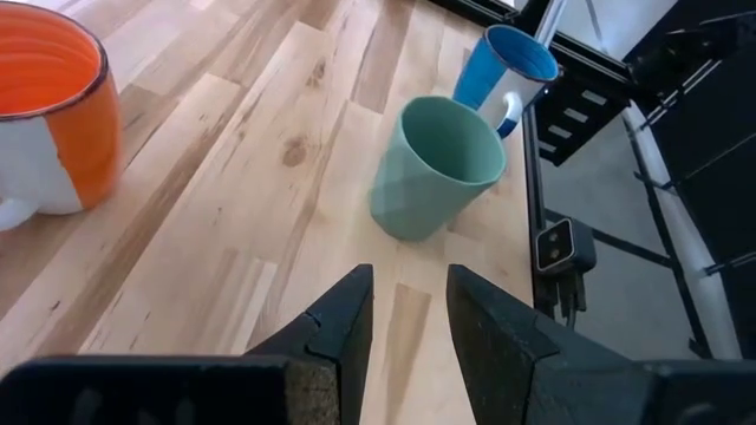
**How far past the fingertips, in the pointing direction, is the orange mug at (53, 58), in inches? Answer in JSON.**
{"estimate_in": 5.8}

**Is the orange mug at (53, 58) further left than the gripper is? Answer in JSON.**
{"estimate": true}

**Up-down offset from the TCP line to the orange mug at (53, 58), per the wrist camera, in inches? Answer in JSON. Count up as positive.**
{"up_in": 2.6}

**From the camera, how far is the green mug at (444, 159), in inches? Answer in JSON.**
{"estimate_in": 13.1}

**Relative to the gripper, how far over to the left or right is the green mug at (444, 159), in inches? Answer in JSON. Use signs: + is right.**
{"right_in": 1.8}

